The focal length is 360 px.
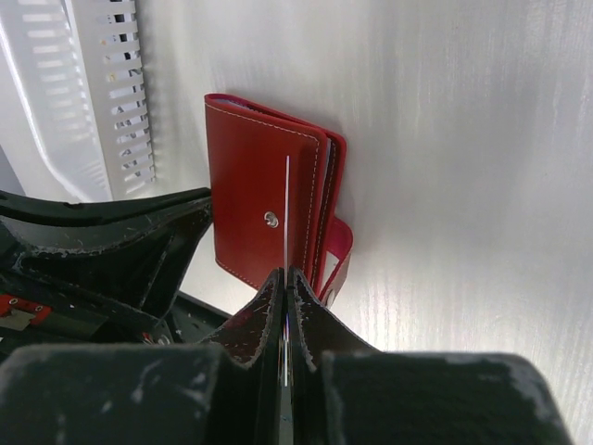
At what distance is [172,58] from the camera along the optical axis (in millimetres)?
201

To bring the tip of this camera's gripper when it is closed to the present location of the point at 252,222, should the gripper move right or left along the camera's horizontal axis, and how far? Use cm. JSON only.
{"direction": "left", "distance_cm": 2.0}

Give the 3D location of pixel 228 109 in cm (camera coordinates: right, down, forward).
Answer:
(-3.2, -5.4, 17.0)

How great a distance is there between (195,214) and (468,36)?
157 mm

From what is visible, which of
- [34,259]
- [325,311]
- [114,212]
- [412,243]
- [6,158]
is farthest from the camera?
[6,158]

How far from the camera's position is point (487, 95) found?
11.4 cm

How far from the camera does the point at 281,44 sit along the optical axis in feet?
0.504

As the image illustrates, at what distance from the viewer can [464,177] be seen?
13.0 cm

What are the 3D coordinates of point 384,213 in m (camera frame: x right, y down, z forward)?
(0.039, -0.005, 0.158)

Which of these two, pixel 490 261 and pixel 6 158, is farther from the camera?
pixel 6 158

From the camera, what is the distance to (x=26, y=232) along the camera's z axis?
0.129m

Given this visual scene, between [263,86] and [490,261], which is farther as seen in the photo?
[263,86]

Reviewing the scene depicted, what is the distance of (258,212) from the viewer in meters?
0.188

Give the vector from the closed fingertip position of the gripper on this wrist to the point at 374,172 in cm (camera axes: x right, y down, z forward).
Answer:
(3.7, -4.2, 0.3)

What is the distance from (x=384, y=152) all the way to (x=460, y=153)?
0.096ft

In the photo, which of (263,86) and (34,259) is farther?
(263,86)

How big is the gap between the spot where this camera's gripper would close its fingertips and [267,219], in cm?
4.5

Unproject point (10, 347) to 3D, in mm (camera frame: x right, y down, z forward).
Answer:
(-98, 42, 123)

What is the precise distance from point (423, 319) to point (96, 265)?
5.93 inches

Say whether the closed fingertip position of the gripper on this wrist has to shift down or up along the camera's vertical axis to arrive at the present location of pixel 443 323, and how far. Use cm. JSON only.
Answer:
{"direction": "down", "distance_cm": 2.4}

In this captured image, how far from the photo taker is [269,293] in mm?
110

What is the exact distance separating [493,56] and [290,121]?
7.7 cm

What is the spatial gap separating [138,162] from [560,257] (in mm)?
239

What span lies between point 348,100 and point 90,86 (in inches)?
5.42

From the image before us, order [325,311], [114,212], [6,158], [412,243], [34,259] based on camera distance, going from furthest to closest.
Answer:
1. [6,158]
2. [114,212]
3. [412,243]
4. [34,259]
5. [325,311]

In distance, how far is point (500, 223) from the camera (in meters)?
0.129

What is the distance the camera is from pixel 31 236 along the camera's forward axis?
0.423 feet
